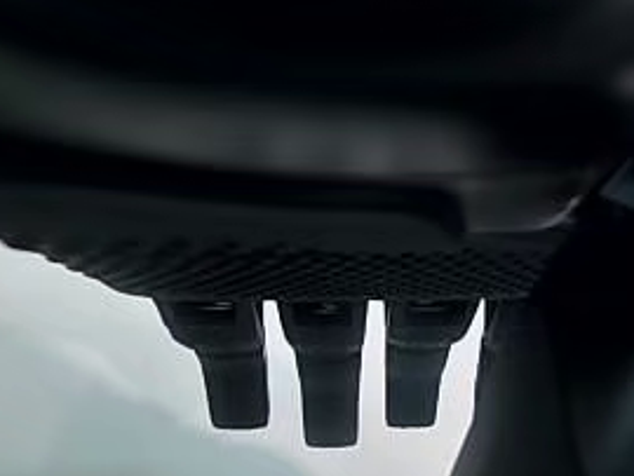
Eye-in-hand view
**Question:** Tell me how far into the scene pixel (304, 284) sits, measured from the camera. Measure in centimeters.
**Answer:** The camera is 8.6 cm from pixel (304, 284).

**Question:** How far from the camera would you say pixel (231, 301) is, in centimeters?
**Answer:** Estimated at 9.8 cm.

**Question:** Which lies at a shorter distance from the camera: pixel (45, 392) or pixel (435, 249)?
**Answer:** Pixel (435, 249).

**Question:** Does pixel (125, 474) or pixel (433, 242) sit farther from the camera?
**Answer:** That would be pixel (125, 474).

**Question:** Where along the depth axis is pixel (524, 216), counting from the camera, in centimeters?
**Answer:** Roughly 7.0 cm from the viewpoint.

